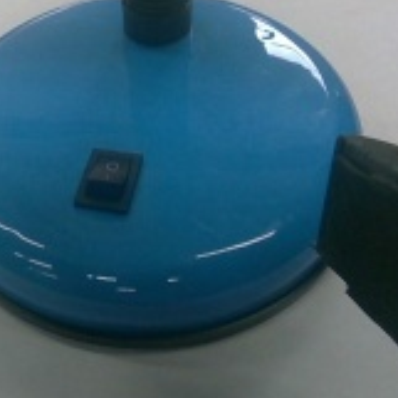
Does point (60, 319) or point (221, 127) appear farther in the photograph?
point (221, 127)

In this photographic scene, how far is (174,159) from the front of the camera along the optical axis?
15.7 centimetres

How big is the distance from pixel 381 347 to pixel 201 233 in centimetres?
5.5

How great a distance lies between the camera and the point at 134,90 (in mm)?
174

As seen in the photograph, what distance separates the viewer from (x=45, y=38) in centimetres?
18.6

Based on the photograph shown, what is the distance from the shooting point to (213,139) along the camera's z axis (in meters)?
0.16

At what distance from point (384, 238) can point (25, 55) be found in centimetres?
13.6

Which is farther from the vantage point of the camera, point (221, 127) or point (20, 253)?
point (221, 127)

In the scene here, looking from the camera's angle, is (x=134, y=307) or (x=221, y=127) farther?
(x=221, y=127)

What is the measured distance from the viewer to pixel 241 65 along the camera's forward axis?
18.4 centimetres

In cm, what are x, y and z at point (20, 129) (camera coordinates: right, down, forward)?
(-5.5, -2.1, 16.0)

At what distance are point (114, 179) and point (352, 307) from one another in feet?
0.24

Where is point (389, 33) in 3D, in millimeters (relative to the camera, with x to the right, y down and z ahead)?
(76, -68, 241)

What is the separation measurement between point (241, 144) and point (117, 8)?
0.262ft

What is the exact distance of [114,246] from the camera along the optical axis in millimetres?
140

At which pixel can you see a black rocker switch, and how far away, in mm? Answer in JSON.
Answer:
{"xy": [109, 176], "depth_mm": 149}

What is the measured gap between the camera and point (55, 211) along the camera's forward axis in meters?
0.14

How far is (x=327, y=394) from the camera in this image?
146 millimetres
